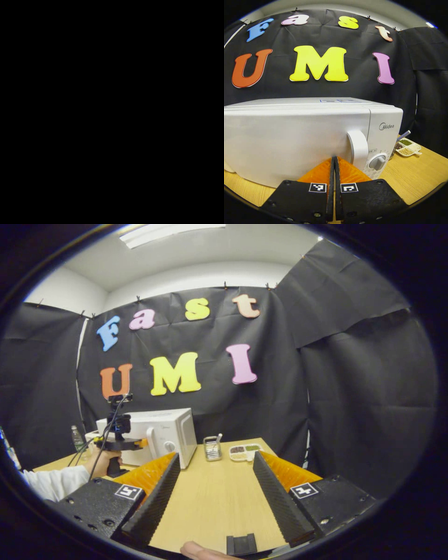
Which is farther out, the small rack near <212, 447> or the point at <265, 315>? point at <265, 315>
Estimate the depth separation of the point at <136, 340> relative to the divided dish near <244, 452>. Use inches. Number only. 13.2
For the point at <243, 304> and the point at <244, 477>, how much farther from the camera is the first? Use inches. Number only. 22.6
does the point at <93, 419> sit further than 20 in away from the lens Yes
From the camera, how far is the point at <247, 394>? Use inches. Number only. 39.0
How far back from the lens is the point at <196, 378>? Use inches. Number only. 39.7
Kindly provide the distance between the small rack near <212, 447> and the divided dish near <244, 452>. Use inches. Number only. 6.3
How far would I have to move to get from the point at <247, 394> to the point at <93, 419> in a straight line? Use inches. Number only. 51.1
